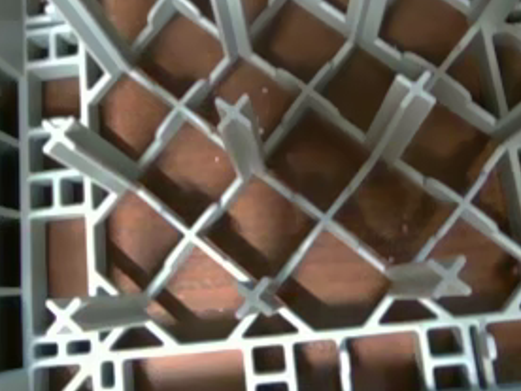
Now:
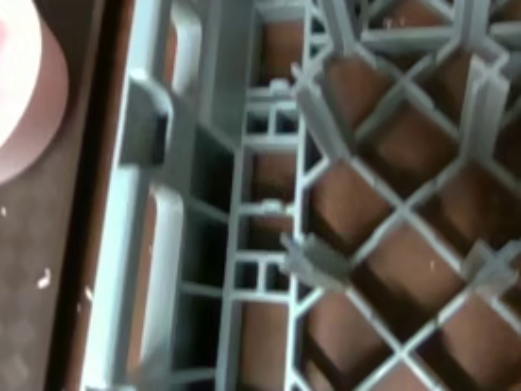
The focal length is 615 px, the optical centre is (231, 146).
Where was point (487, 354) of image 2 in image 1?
[271, 229]
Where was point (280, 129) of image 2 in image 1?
[61, 53]
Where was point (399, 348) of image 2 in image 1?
[187, 231]
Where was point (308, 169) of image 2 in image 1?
[91, 85]
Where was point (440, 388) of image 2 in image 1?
[227, 261]
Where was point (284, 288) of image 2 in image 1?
[79, 199]
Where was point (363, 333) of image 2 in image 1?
[161, 230]
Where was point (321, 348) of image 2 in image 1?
[125, 253]
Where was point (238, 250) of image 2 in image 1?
[32, 171]
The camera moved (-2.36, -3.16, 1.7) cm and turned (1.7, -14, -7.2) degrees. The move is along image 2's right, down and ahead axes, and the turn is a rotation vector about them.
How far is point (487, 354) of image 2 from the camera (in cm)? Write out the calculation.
Same point in image 1: (271, 229)
Lens distortion: small
With the camera's turn undone = (271, 229) rotated by (-1.7, 14, 7.2) degrees = (415, 266)
Parallax in y = 266 - 354 = -88 px
Pixels from centre = 266 - 146 = 120 px
Depth = (focal length · move down - pixels from centre · move ahead) / parallax = (615 · (-3.16) - 120 · 1.7) / (-88) = (-1943.4 - 204) / (-88) = -2147.4 / (-88) = 24.4 cm
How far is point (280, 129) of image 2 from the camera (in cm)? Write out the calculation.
Same point in image 1: (61, 53)
Lens distortion: small
With the camera's turn undone = (61, 53) rotated by (-1.7, 14, 7.2) degrees = (227, 64)
Parallax in y = 64 - 129 = -65 px
Pixels from centre = 64 - 146 = -82 px
Depth = (focal length · move down - pixels from centre · move ahead) / parallax = (615 · (-3.16) - (-82) · 1.7) / (-65) = (-1943.4 - (-139.4)) / (-65) = -1804 / (-65) = 27.8 cm
